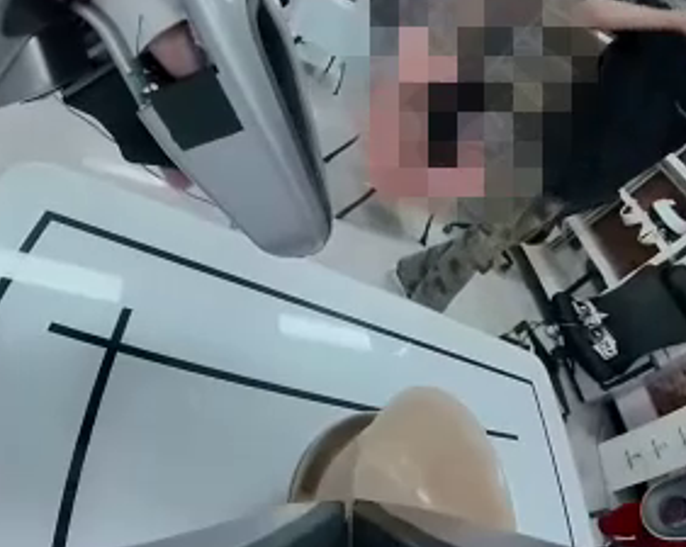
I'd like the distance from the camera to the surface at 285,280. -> Close to 28.6 centimetres.
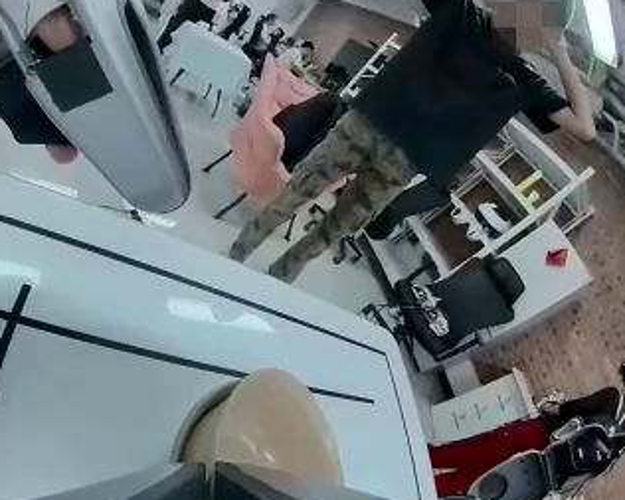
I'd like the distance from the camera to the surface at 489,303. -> Close to 205.7 centimetres.
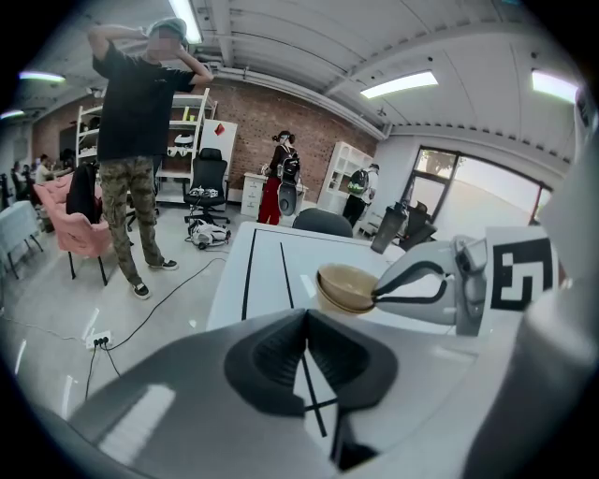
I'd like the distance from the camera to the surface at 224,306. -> Close to 18.1 centimetres.
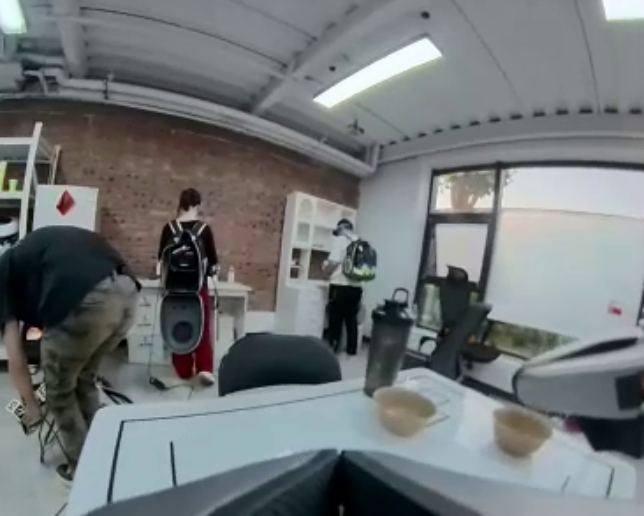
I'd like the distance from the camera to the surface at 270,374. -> Close to 79.3 centimetres.
